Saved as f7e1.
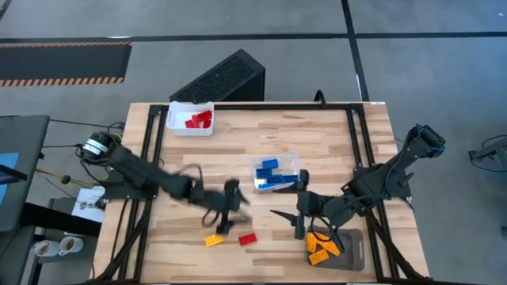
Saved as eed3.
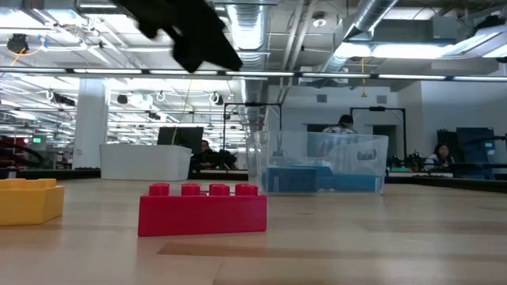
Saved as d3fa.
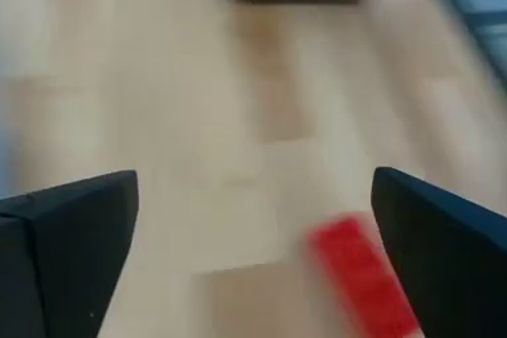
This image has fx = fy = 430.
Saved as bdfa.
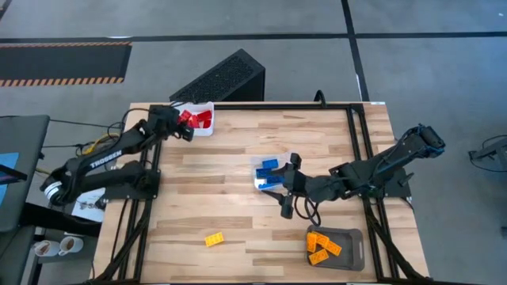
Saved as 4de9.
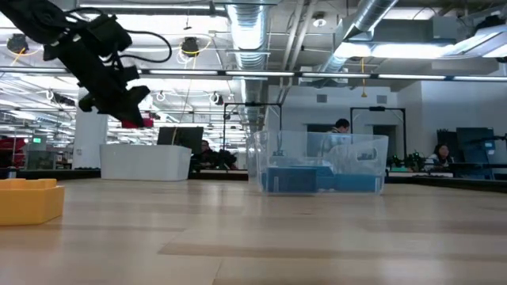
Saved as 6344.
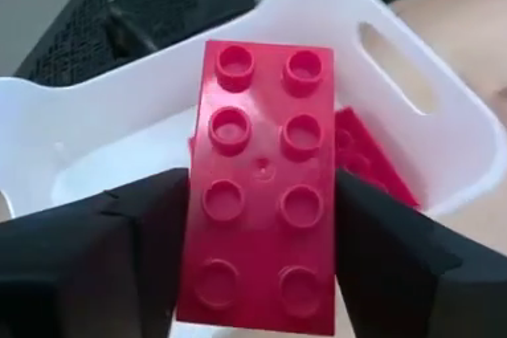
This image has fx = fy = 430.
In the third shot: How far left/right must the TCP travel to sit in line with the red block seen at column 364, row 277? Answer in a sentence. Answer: In the left-right direction, the red block seen at column 364, row 277 is displaced from the claw by 6.5 centimetres to the right.
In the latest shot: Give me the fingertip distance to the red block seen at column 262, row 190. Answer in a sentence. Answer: Measured from the fingertips, the red block seen at column 262, row 190 is 1.5 centimetres away.
